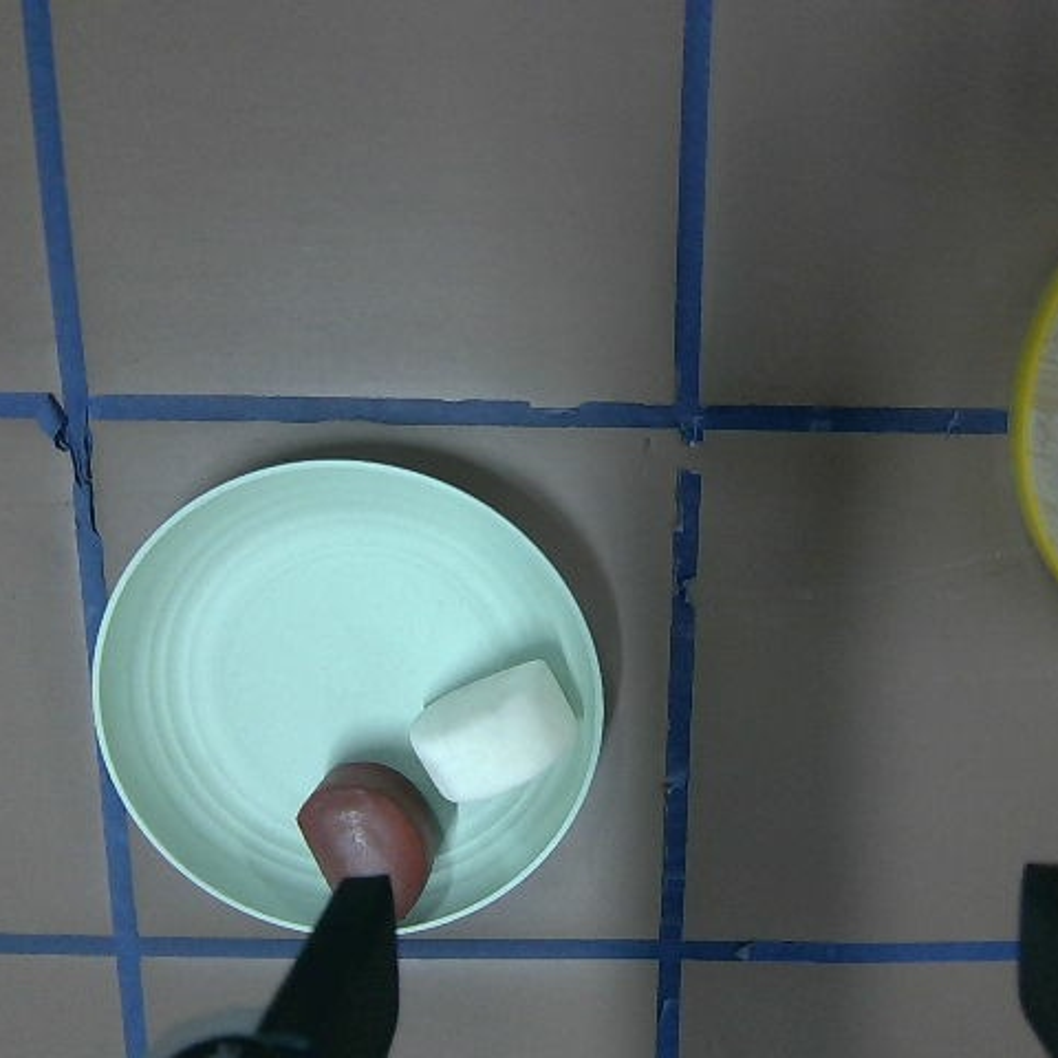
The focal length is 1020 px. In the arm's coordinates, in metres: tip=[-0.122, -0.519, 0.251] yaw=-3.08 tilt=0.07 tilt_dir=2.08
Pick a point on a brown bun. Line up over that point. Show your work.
Brown bun: at (369, 827)
Going straight down, the gripper lands at: (636, 562)
Offset right in the picture ≈ -0.107 m
Offset up in the picture ≈ -0.095 m
Picture right, in the arm's axes = (cos(yaw), sin(yaw)) = (cos(-3.08), sin(-3.08)) = (-0.998, -0.062)
Picture up, in the arm's axes = (-sin(yaw), cos(yaw)) = (0.062, -0.998)
Move = offset right · picture right + offset up · picture up = -0.107 · (-0.998, -0.062) + (-0.095) · (0.062, -0.998) = (0.101, 0.101) m
New position = tip + move = (-0.122, -0.519) + (0.101, 0.101) = (-0.021, -0.418) m
Distance to move = √(0.101² + 0.101²) = 0.143 m
Lined up to begin with (within 0.02 m)? 0.143 ≥ 0.02, so no
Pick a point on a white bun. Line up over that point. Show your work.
White bun: at (492, 732)
Going straight down, the gripper lands at: (636, 562)
Offset right in the picture ≈ -0.058 m
Offset up in the picture ≈ -0.057 m
Picture right, in the arm's axes = (cos(yaw), sin(yaw)) = (cos(-3.08), sin(-3.08)) = (-0.998, -0.062)
Picture up, in the arm's axes = (-sin(yaw), cos(yaw)) = (0.062, -0.998)
Move = offset right · picture right + offset up · picture up = -0.058 · (-0.998, -0.062) + (-0.057) · (0.062, -0.998) = (0.054, 0.060) m
New position = tip + move = (-0.122, -0.519) + (0.054, 0.060) = (-0.068, -0.459) m
Distance to move = √(0.054² + 0.060²) = 0.081 m
Lined up to begin with (within 0.02 m)? 0.081 ≥ 0.02, so no
